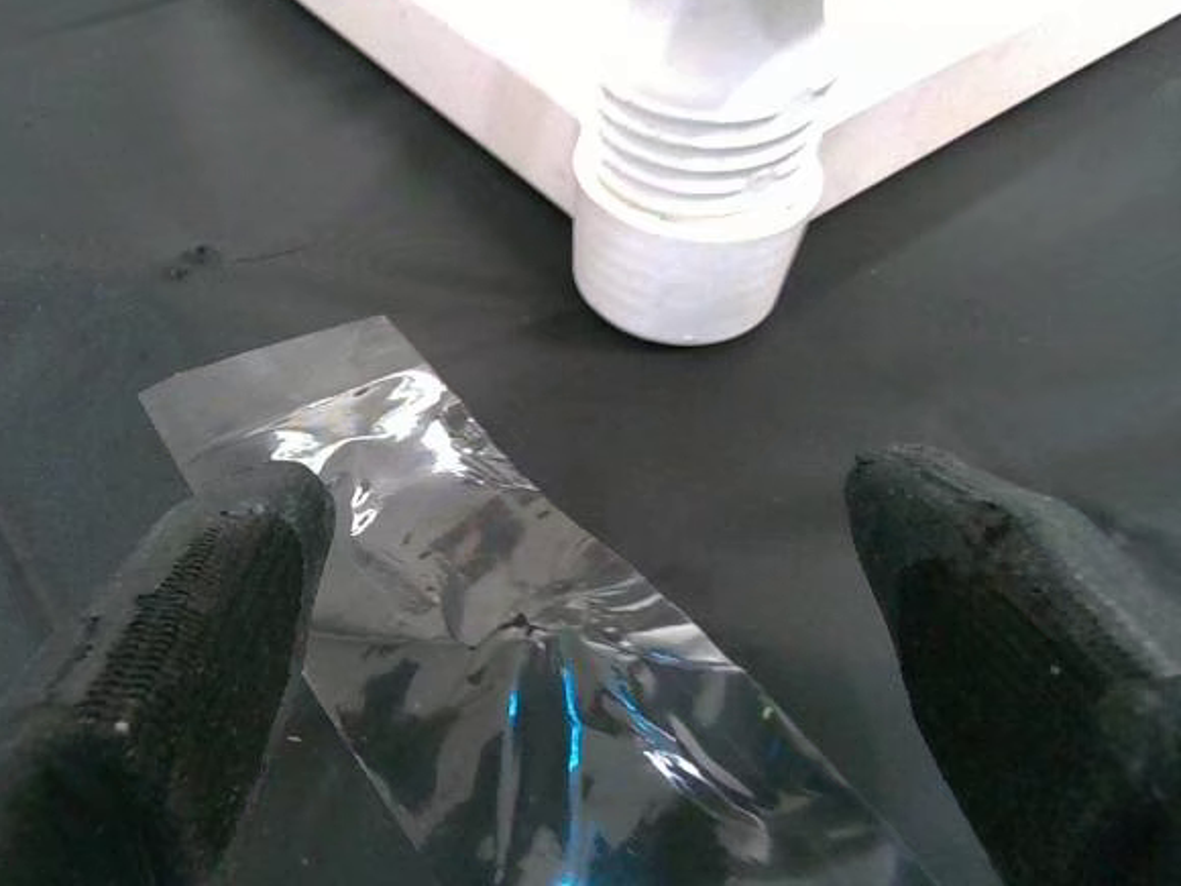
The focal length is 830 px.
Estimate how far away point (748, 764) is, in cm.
12.3
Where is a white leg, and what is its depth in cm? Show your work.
Location: (699, 178)
Endpoints: (595, 111), (818, 132)
Apparent span = sqrt((818 - 595)**2 + (132 - 111)**2) = 224 px
True span ~ 4.1 cm
Distance from the camera = focal length * true span / apparent span = 830 * 4.1 / 224 = 15.2 cm
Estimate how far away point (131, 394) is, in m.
0.17
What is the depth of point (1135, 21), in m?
0.28
